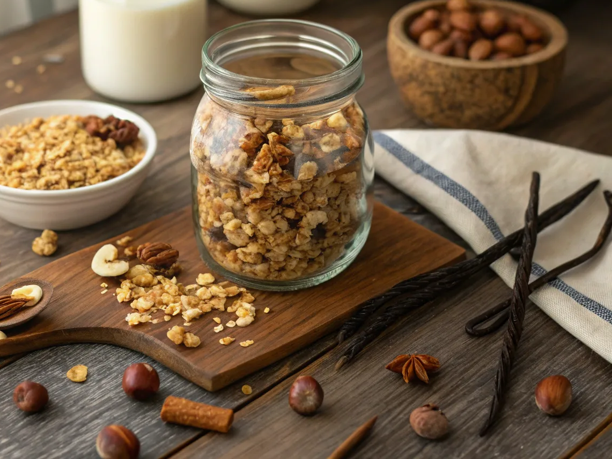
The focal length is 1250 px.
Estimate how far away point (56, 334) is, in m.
0.611
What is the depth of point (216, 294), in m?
0.634
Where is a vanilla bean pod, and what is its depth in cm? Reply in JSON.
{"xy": [464, 264], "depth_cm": 65.0}
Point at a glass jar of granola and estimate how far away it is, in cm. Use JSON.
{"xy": [281, 154], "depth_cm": 60.7}
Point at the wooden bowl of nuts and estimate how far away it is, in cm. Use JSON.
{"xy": [475, 59], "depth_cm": 78.2}
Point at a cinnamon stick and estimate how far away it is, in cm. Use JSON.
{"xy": [196, 414], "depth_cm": 56.8}
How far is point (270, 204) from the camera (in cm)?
61.3
